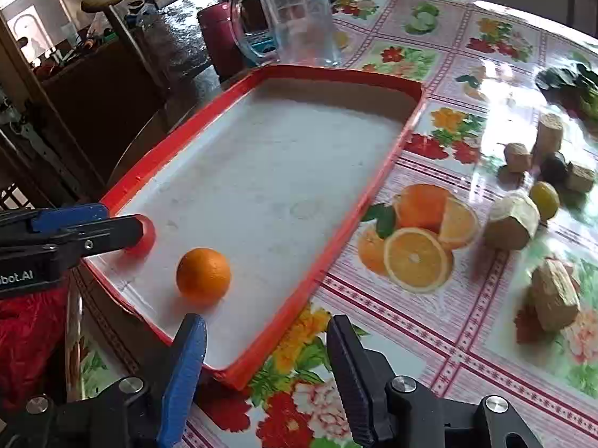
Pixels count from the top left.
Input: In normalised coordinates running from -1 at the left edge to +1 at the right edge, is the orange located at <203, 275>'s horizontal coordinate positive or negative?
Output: negative
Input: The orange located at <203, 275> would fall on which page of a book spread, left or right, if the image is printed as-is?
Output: left
